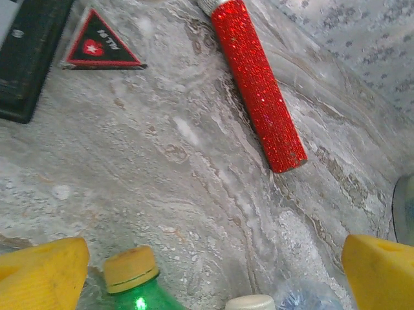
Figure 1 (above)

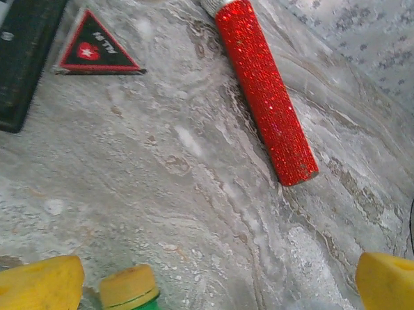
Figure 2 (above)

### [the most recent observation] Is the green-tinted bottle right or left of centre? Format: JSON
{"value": "left"}

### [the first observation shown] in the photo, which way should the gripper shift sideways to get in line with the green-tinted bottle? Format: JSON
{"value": "left"}

